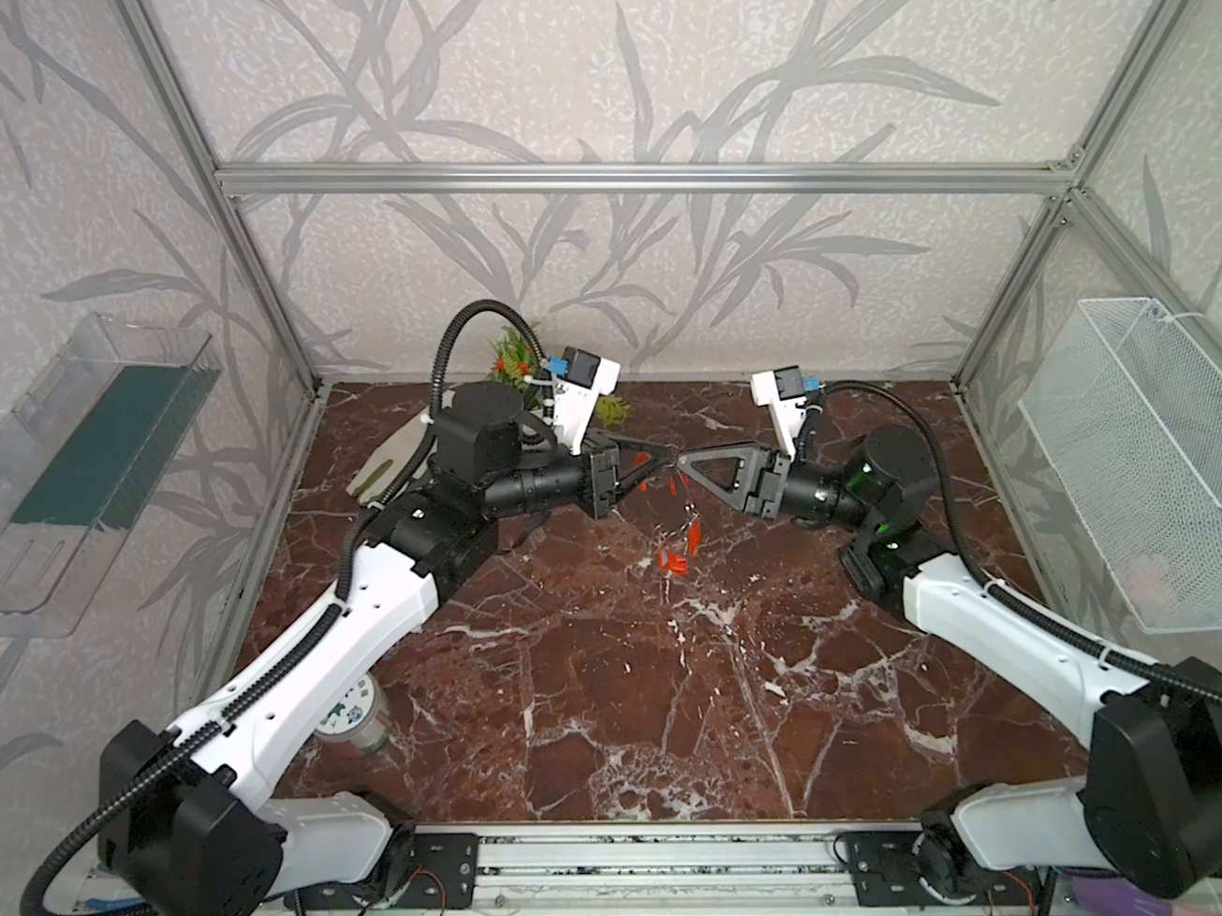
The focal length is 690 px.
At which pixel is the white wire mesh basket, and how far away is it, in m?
(1201, 512), 0.641 m
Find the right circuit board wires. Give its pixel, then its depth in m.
(1016, 914), 0.723 m
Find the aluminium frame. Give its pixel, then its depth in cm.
(1068, 184), 96.7 cm
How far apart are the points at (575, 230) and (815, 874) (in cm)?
90.1
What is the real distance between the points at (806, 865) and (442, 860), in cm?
40.1
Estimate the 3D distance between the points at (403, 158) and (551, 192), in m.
0.211
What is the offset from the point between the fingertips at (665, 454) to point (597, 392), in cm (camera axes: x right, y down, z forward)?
-6.5, -5.7, -5.9
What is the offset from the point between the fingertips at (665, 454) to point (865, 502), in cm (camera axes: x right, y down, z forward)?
17.9, 4.3, -4.7
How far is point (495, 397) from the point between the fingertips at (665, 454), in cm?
19.5
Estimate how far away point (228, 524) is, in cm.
103.5
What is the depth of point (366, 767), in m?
0.827
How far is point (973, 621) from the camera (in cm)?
54.7
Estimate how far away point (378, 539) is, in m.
0.529
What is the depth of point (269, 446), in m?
1.165
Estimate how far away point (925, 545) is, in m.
0.627
